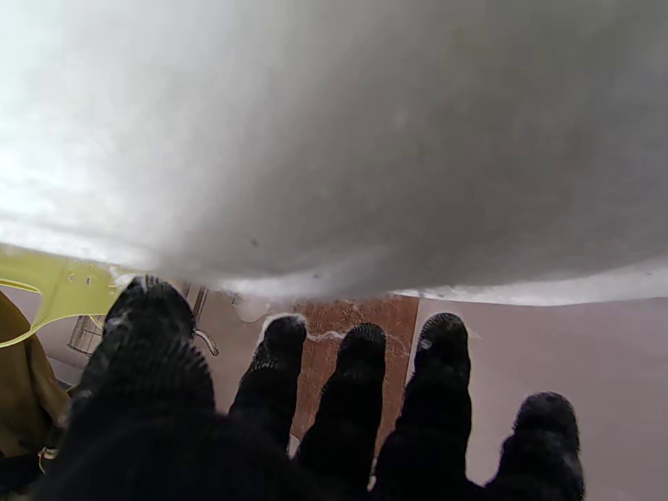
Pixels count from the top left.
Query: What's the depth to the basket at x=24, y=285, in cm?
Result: 30.6 cm
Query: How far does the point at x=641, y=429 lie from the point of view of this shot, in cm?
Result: 36.2 cm
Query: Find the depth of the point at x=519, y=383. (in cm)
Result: 39.9 cm
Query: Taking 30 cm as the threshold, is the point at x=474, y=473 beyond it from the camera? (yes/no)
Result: yes
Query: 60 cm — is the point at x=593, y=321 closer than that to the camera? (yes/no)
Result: yes
